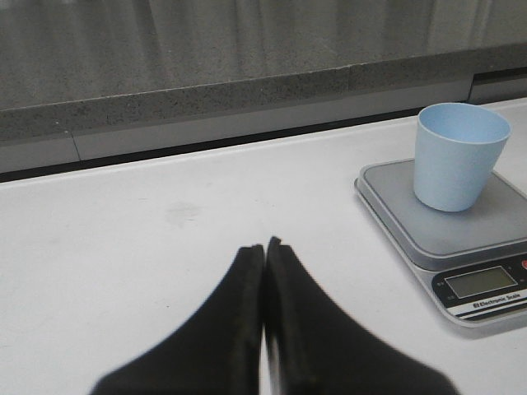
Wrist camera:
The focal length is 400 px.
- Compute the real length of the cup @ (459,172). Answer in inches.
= 4.0
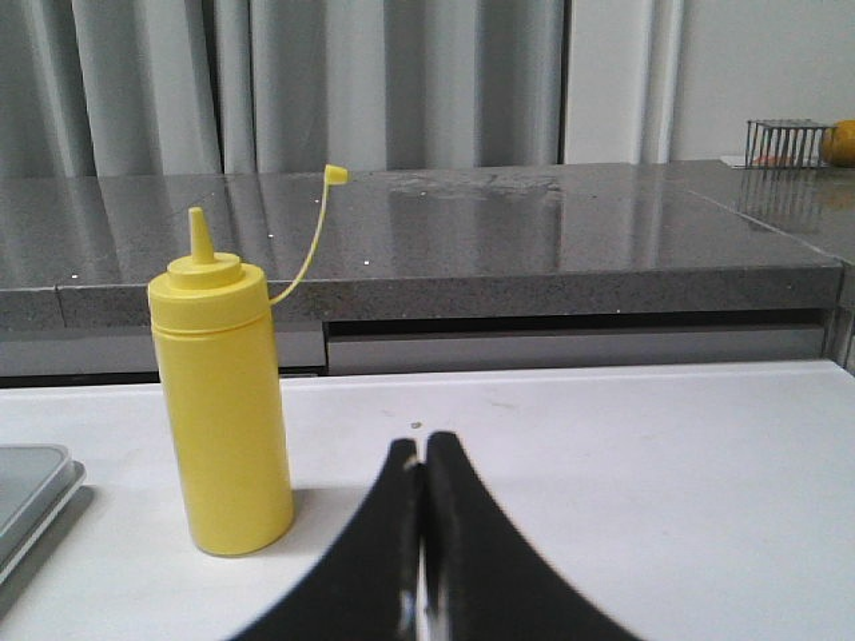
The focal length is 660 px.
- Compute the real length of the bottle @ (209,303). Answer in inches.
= 7.7
